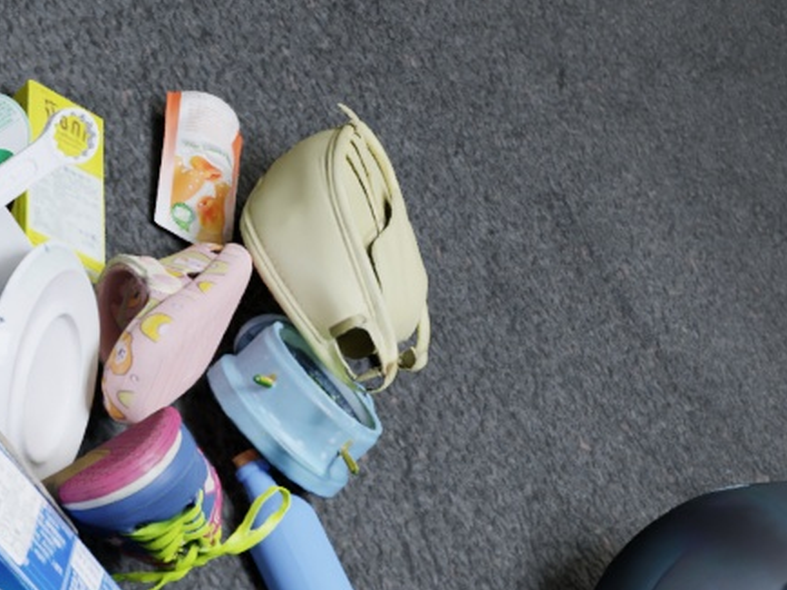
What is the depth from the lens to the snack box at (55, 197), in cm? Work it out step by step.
Edge pixels: (28, 81), (93, 283)
Physical size parallel to the image plane ~ 13.6 cm
Size in pixels = sqrt((93 - 28)**2 + (283 - 81)**2) = 212 px
Focal length ~ 1660 px
Depth = focal length * physical size / size in pixels = 1660 * 13.6 / 212 = 106.5 cm
